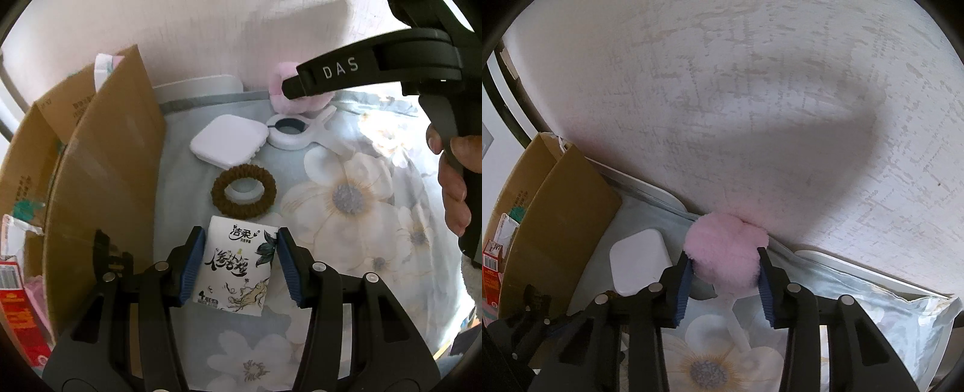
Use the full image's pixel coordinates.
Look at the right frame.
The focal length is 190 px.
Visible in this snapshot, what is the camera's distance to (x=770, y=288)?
0.080m

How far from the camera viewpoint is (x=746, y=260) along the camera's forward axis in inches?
4.09

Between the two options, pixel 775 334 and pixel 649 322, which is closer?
pixel 649 322

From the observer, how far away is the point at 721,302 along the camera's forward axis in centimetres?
12.3

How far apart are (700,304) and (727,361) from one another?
0.050 m

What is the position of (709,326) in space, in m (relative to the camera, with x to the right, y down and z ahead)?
(-0.009, 0.090, 0.114)

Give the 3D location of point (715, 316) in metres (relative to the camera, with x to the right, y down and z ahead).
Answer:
(-0.005, 0.082, 0.118)

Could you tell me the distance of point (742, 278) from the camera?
0.331 ft

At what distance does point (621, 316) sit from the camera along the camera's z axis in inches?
2.39

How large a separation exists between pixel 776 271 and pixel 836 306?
0.126 feet

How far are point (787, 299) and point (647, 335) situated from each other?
2.36 inches

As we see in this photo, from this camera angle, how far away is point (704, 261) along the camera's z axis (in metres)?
0.104

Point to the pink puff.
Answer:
(726, 248)

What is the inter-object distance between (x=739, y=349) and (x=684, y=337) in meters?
0.041

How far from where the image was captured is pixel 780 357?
0.314 feet

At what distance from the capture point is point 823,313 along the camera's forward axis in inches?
2.40

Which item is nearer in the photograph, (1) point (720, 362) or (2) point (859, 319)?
(2) point (859, 319)

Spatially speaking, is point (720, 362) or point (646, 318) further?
point (720, 362)
